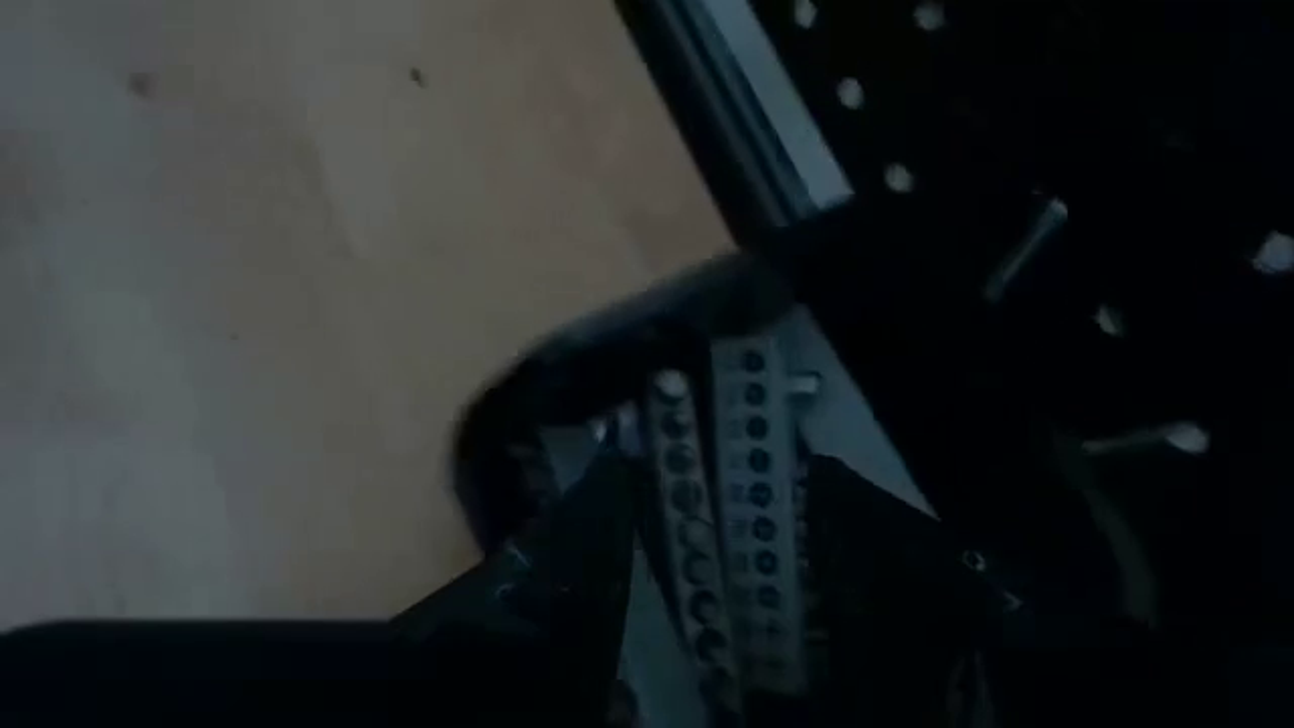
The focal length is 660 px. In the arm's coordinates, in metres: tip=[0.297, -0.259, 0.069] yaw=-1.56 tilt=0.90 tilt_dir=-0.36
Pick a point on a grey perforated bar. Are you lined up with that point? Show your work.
Grey perforated bar: at (696, 557)
Going straight down, the gripper lands at: (653, 512)
Gap right in the picture: about 0.010 m
Gap up in the picture: about -0.007 m
Picture right, in the arm's axes = (cos(yaw), sin(yaw)) = (cos(-1.56), sin(-1.56)) = (0.011, -1.000)
Picture up, in the arm's axes = (-sin(yaw), cos(yaw)) = (1.000, 0.011)
Move = gap right * picture right + gap up * picture up = 0.010 * (0.011, -1.000) + (-0.007) * (1.000, 0.011) = (-0.007, -0.010) m
New position = tip + move = (0.297, -0.259) + (-0.007, -0.010) = (0.290, -0.269) m
Distance to move = sqrt((-0.007)^2 + (-0.010)^2) = 0.012 m
Lined up (within 0.02 m)? 0.012 < 0.02, so yes
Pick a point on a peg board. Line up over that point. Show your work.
Peg board: at (1052, 203)
Going straight down, the gripper lands at: (653, 512)
Gap right in the picture: about 0.096 m
Gap up in the picture: about 0.083 m
Picture right, in the arm's axes = (cos(yaw), sin(yaw)) = (cos(-1.56), sin(-1.56)) = (0.011, -1.000)
Picture up, in the arm's axes = (-sin(yaw), cos(yaw)) = (1.000, 0.011)
Move = gap right * picture right + gap up * picture up = 0.096 * (0.011, -1.000) + 0.083 * (1.000, 0.011) = (0.084, -0.095) m
New position = tip + move = (0.297, -0.259) + (0.084, -0.095) = (0.381, -0.354) m
Distance to move = sqrt(0.084^2 + (-0.095)^2) = 0.127 m
Lined up before moving (within 0.02 m)? 0.127 >= 0.02, so no
